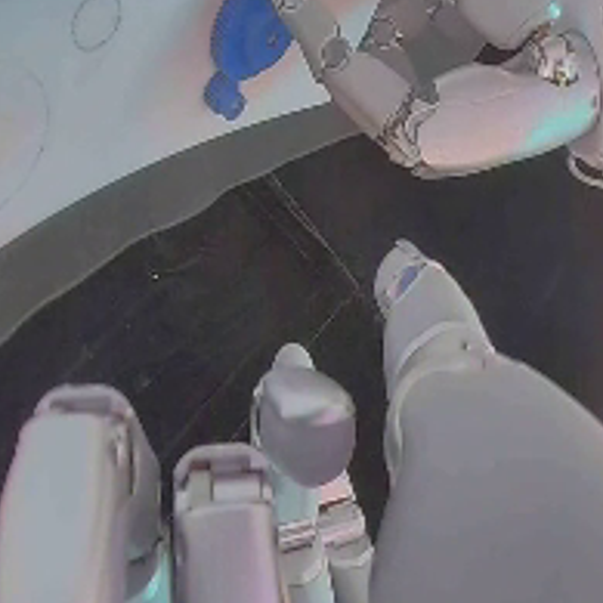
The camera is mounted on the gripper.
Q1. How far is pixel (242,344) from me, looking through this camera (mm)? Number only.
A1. 854

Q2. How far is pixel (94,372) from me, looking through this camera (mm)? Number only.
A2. 719

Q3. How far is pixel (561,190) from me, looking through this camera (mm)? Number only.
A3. 748

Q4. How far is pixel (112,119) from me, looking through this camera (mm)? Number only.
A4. 219

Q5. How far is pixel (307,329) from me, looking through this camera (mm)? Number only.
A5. 937

